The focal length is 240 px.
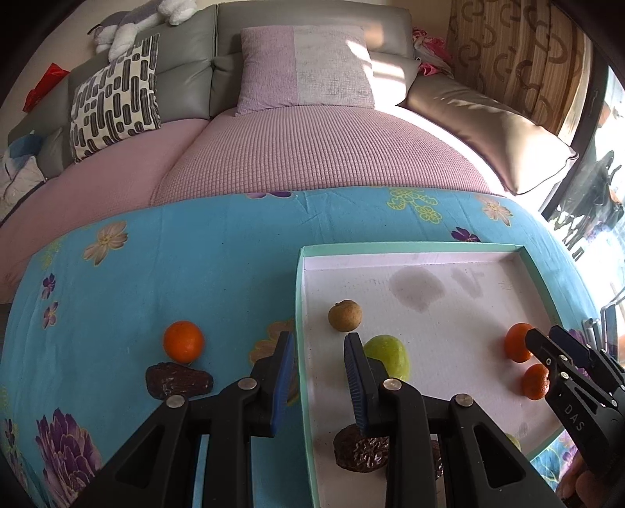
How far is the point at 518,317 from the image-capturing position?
20.1 cm

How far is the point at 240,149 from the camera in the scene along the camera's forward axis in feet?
1.227

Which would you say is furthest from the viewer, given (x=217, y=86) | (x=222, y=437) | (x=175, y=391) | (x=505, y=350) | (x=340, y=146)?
(x=217, y=86)

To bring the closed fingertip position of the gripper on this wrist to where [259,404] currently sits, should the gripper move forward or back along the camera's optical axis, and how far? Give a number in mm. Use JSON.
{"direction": "back", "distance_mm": 57}

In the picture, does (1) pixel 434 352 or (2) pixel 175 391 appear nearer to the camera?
(2) pixel 175 391

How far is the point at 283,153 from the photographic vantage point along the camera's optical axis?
36.1cm

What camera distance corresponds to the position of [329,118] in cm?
45.3

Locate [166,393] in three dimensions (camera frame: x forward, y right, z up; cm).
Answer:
(13.6, -11.0, -8.6)

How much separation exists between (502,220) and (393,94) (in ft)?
2.094

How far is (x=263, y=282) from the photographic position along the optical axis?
8.71 inches

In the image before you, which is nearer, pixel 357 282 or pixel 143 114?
pixel 357 282

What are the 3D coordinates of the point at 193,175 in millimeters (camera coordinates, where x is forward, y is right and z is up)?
(343, -208, 170)

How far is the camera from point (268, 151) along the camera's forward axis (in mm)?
365

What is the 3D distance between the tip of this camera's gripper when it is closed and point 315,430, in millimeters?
78

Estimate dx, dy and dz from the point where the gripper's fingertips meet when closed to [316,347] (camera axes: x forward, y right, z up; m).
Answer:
(0.054, 0.001, -0.022)

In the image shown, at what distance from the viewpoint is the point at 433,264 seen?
0.781ft

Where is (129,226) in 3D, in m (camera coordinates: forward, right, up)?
(0.258, -0.265, 0.070)

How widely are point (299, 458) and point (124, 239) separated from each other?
324 millimetres

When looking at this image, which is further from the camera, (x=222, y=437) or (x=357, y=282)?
(x=357, y=282)

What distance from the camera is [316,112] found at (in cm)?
48.0

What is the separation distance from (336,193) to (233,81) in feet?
2.194

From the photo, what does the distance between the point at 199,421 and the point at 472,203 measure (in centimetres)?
41.8

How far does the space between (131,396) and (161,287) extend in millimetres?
115

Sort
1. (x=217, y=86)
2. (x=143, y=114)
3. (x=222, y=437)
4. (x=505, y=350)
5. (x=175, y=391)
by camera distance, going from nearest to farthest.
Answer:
1. (x=222, y=437)
2. (x=175, y=391)
3. (x=505, y=350)
4. (x=143, y=114)
5. (x=217, y=86)

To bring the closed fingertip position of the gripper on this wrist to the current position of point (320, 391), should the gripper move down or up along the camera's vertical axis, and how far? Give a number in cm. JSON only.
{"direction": "down", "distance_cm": 5.2}

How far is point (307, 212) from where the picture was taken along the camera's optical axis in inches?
10.85
